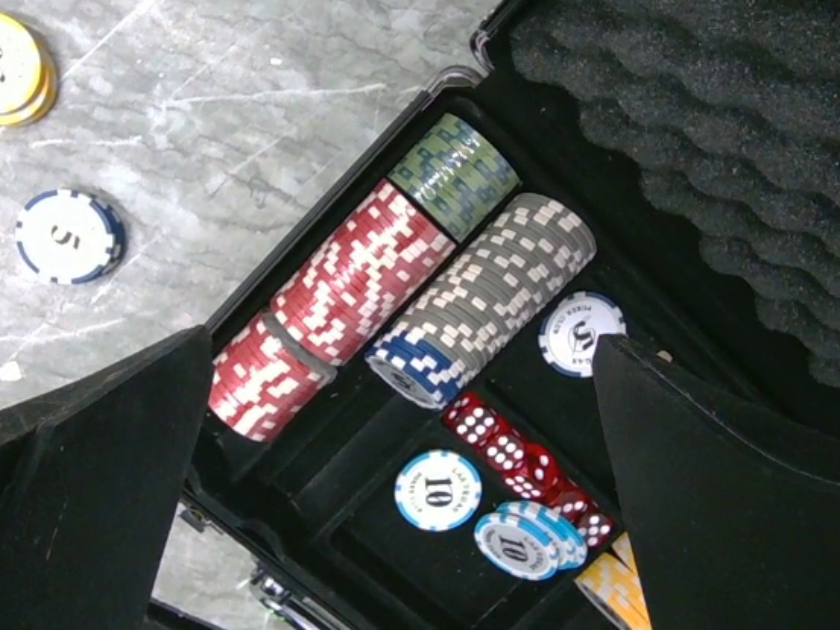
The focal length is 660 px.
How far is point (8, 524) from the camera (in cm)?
7.7
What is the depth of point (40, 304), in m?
0.29
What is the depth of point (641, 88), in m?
0.21
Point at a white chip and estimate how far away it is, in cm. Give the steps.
Pixel: (66, 234)
Edges: (17, 236), (122, 236)
Span in pixels = 122 - 17 = 105 px
Real span: about 4.3 cm
Distance = focal length * real span / span in pixels = 660 * 4.3 / 105 = 27.0 cm
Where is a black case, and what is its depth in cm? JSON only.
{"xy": [293, 492], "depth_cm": 30.1}
